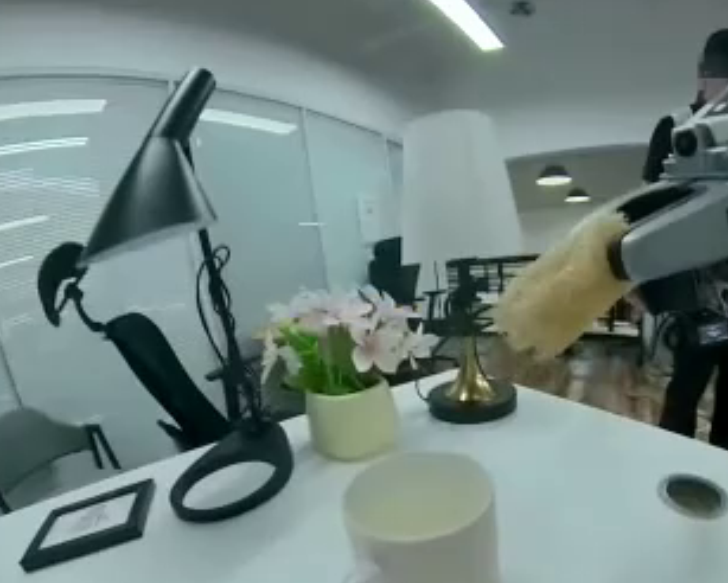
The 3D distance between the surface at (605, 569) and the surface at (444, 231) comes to 36.3cm.
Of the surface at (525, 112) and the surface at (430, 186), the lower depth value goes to the surface at (430, 186).
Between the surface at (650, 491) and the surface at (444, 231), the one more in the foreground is the surface at (650, 491).
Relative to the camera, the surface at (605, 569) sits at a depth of 15.2cm.
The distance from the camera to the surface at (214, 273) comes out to 45.3cm.
